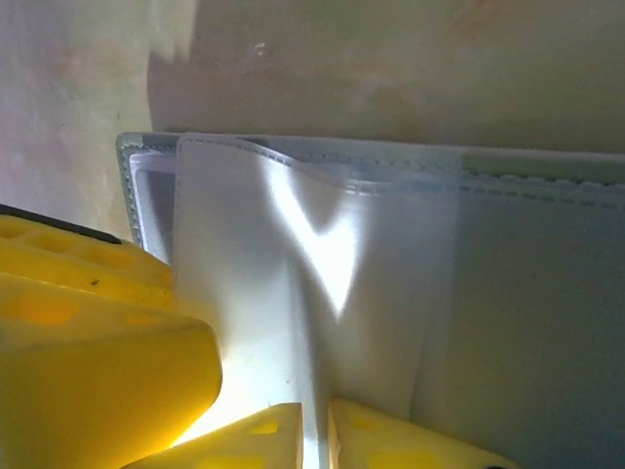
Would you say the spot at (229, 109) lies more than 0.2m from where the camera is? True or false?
False.
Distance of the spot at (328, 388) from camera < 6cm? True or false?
False.
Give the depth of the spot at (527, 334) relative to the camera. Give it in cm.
6.3cm.
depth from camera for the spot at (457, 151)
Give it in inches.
2.6in.
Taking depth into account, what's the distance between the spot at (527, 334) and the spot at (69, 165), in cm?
17.8cm.
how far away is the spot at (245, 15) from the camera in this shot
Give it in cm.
9.1cm.
